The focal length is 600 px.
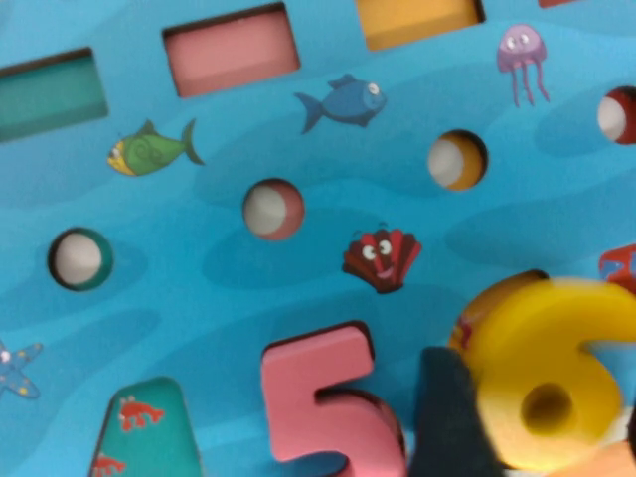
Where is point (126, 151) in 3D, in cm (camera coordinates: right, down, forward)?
(-3.7, -1.8, 11.7)

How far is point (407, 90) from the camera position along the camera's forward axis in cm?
12.1

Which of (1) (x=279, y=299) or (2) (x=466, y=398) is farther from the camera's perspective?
(1) (x=279, y=299)

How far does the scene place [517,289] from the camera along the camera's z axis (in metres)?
0.122

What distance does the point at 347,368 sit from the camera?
113 millimetres

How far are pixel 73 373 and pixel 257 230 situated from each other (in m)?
0.044

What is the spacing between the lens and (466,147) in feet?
0.409

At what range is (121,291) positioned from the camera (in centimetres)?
11.6

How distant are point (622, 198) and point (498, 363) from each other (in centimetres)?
4.7

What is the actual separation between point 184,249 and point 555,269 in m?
0.074

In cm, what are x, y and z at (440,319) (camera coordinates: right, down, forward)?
(2.4, 1.5, 12.1)

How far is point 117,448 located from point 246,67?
0.259ft

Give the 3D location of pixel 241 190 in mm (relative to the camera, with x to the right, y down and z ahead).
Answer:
(-15, -11, 118)

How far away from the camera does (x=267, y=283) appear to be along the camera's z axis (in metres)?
0.119

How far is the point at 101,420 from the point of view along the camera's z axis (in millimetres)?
116

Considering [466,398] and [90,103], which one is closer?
[466,398]

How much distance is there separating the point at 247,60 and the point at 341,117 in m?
0.022

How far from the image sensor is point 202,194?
118 mm

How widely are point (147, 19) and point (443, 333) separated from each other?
3.32 inches

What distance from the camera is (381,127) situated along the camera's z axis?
0.121 meters
